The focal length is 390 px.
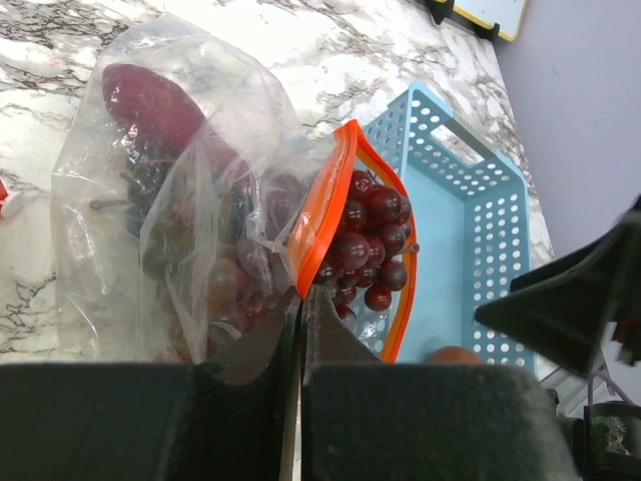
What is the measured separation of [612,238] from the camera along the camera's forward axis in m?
0.212

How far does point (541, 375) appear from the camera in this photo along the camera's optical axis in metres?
0.551

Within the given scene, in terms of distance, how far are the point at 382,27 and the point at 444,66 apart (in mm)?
135

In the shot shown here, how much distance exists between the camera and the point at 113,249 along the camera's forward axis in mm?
250

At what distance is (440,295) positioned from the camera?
44.4 cm

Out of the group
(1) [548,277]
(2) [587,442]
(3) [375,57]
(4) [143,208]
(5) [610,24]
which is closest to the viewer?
(4) [143,208]

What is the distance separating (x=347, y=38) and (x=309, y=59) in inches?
3.16

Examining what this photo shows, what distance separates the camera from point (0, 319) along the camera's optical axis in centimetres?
20.8

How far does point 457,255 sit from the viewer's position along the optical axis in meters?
0.483

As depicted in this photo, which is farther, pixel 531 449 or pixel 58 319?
pixel 58 319

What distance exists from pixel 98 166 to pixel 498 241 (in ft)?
1.362

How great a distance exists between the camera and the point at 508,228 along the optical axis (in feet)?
1.514

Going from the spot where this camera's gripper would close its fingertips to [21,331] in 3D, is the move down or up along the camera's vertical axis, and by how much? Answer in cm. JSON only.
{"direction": "down", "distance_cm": 2.8}

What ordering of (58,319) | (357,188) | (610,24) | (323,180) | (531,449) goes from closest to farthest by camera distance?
(531,449)
(323,180)
(357,188)
(58,319)
(610,24)

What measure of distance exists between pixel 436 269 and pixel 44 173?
1.229 feet

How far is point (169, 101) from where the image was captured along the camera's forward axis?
0.252 meters

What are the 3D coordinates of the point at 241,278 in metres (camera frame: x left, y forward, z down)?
(0.039, 0.184, 0.015)

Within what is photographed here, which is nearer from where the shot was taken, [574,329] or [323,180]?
[323,180]

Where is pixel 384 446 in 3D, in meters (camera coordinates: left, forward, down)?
(-0.004, 0.029, 0.015)

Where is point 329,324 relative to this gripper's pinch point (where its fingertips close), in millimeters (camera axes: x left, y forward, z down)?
(-8, -47, 2)

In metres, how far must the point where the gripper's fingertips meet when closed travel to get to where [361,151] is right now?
0.089

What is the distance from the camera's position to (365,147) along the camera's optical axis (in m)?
0.199

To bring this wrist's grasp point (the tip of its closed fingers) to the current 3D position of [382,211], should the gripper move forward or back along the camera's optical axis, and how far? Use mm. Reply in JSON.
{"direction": "forward", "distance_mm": 59}

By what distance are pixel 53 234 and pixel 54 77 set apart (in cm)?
10.6

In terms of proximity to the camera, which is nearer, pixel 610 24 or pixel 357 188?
pixel 357 188

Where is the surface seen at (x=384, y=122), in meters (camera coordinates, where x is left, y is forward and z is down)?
(-0.057, 0.376, -0.118)
